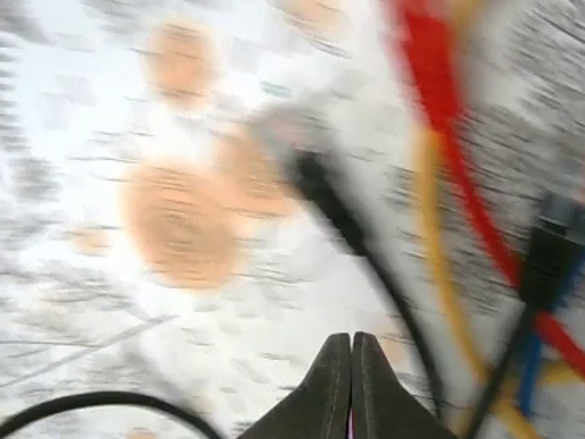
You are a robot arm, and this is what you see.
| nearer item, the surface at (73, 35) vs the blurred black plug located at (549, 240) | The blurred black plug located at (549, 240) |
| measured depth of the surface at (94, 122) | 8 inches |
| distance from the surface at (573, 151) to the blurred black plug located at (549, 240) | 1 inch |
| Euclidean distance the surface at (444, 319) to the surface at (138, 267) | 4 inches |
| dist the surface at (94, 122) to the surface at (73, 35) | 1 inch |
